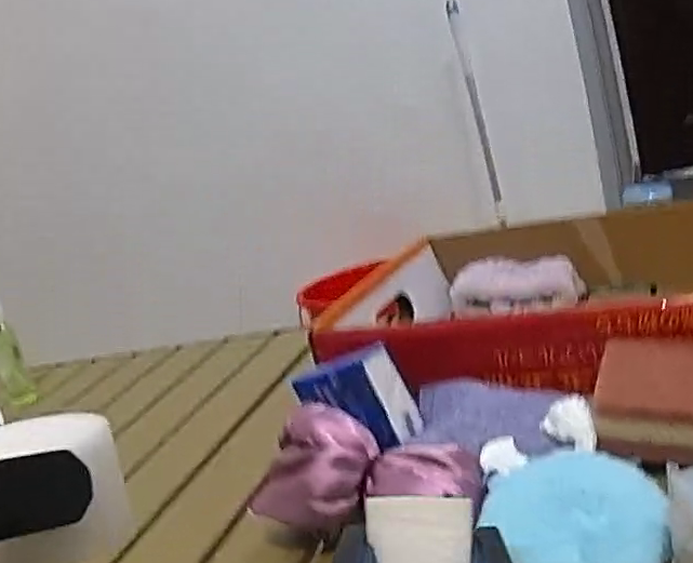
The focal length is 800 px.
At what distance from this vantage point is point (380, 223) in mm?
1865

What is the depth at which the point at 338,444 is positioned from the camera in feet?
1.202

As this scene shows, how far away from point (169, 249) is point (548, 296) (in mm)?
1623

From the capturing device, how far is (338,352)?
484 mm

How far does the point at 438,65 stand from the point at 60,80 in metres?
1.041

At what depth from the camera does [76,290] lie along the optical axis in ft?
7.399

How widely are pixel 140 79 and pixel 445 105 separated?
79.1cm

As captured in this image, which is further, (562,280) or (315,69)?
(315,69)

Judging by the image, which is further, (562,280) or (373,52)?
(373,52)

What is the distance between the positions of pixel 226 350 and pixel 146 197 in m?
1.409

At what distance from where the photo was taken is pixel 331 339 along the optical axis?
0.485m

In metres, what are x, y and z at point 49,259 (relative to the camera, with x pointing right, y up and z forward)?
(-0.874, 0.076, 2.257)

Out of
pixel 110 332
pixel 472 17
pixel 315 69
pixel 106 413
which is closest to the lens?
pixel 106 413

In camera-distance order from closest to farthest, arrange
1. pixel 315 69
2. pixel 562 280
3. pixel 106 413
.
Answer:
pixel 562 280 < pixel 106 413 < pixel 315 69

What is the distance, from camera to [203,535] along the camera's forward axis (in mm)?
420

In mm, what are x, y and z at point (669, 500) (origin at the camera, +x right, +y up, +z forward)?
(120, -81, 276)

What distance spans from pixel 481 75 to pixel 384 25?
243 mm

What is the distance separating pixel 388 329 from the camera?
0.467 meters

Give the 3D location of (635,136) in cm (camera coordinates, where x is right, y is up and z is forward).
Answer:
(139.5, 73.1, 372.9)

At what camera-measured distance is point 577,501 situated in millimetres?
299

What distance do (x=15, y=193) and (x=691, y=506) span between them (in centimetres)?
228.2

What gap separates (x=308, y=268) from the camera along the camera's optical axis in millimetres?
1969

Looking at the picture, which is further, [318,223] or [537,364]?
[318,223]
